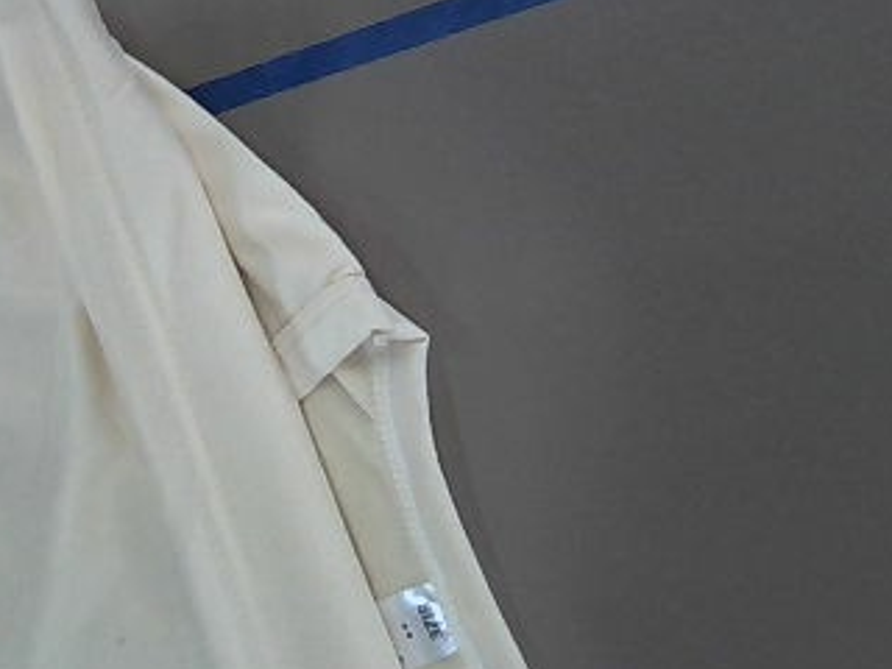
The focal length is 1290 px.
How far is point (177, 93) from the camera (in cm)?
36.5
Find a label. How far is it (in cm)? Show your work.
Pixel: (425, 639)
Endpoints: (404, 588), (433, 661)
Apparent size = √((433 − 404)² + (661 − 588)²) = 79 px
Physical size ≈ 2.0 cm
Depth = focal length × physical size / apparent size = 1290 × 2.0 / 79 = 32.7 cm
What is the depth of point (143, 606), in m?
0.363
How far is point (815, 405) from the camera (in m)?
0.319
